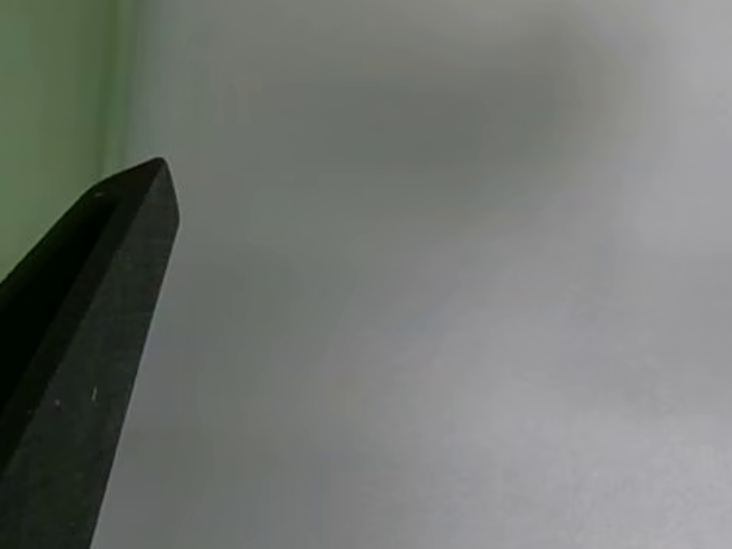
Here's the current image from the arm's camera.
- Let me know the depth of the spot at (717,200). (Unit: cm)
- It's about 24.1 cm away.
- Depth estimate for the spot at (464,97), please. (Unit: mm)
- Estimated at 243 mm.
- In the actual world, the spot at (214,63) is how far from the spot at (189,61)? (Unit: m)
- The distance is about 0.006 m.
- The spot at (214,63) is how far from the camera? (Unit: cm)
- The camera is 24.5 cm from the spot at (214,63).
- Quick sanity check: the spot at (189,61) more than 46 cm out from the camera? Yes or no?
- no
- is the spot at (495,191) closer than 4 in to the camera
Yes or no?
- no
